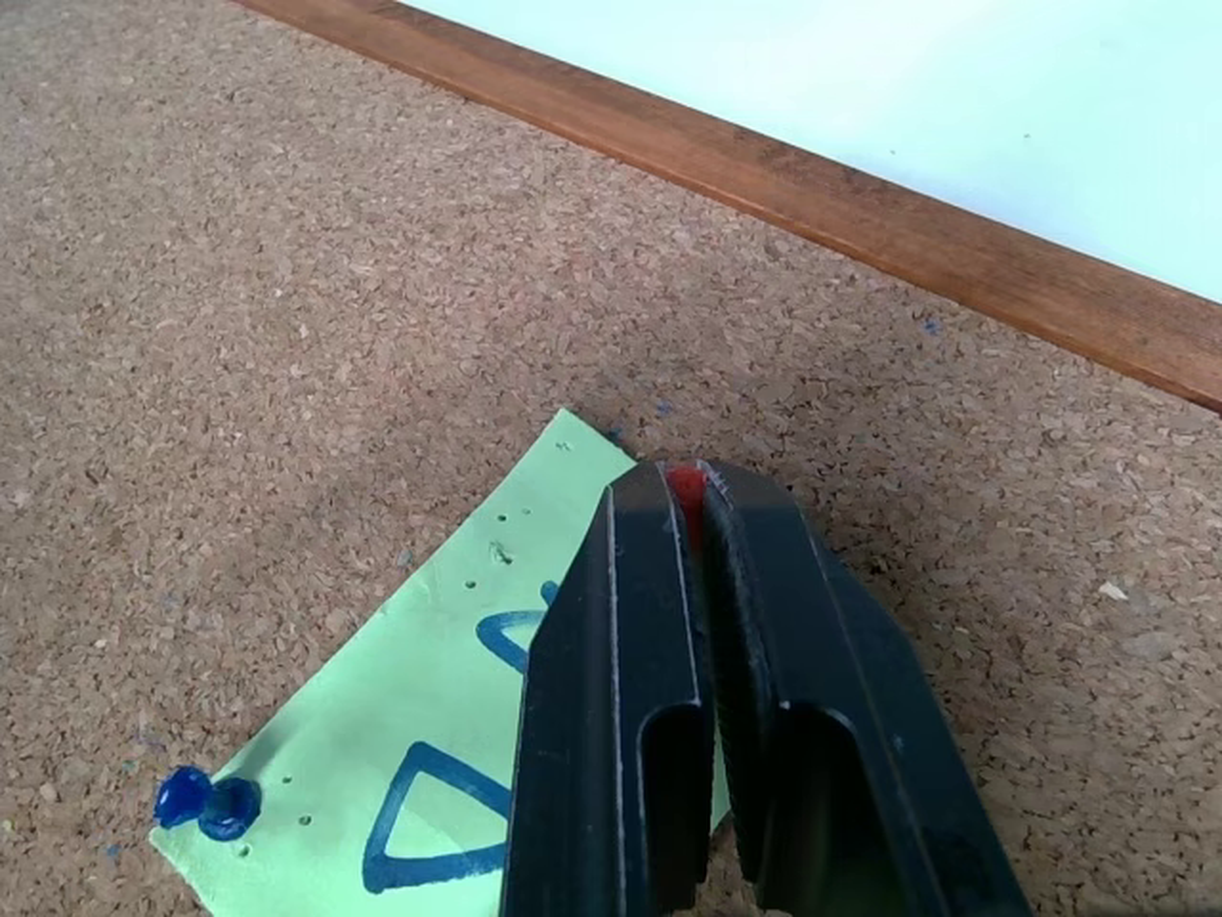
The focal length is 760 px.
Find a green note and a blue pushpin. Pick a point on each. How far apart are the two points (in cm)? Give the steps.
Green note: pixel (413, 705), depth: about 9.8 cm
Blue pushpin: pixel (222, 807), depth: about 9.2 cm
Difference in the image plane: about 2.5 cm
Depth difference = 9.8 - 9.2 = 0.6 cm
Distance = sqrt(difference in the image plane^2 + depth difference^2) = sqrt(2.5^2 + 0.6^2) = 2.6 cm
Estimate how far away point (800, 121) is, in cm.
15.9
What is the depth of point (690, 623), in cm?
6.6
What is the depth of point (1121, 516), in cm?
10.0
